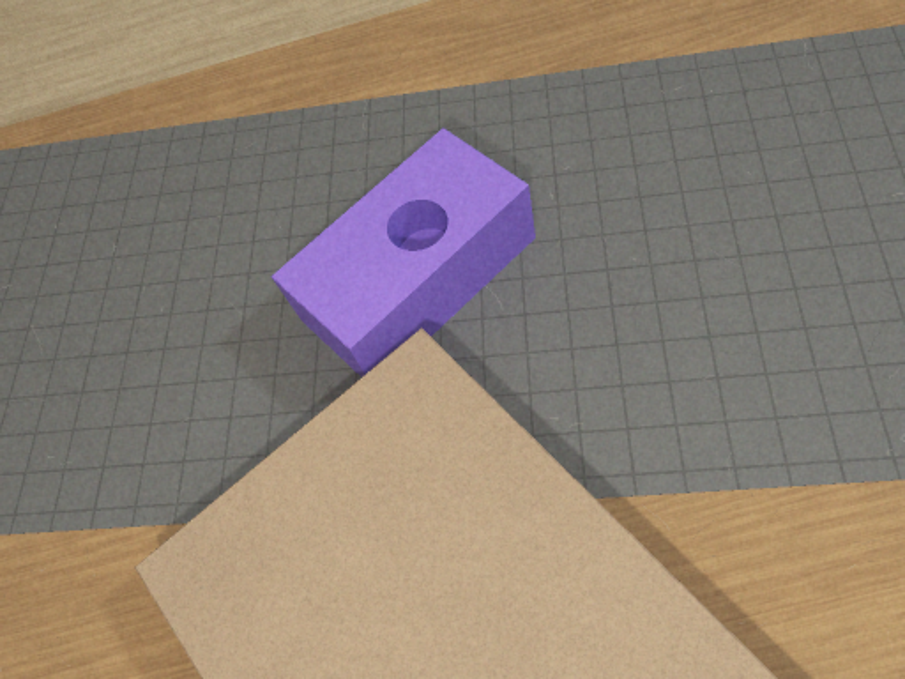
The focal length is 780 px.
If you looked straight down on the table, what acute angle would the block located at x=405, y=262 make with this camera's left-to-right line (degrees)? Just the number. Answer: 44
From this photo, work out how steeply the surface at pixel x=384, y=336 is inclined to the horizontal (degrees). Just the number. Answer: 90
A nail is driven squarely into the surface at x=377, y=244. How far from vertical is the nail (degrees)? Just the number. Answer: 0
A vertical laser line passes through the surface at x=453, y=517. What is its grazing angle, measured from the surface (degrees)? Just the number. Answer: 90
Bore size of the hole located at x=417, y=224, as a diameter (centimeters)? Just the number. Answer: 2.7
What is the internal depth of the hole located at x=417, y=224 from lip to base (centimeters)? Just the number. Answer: 2.1
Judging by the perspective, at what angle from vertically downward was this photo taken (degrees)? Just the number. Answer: 30
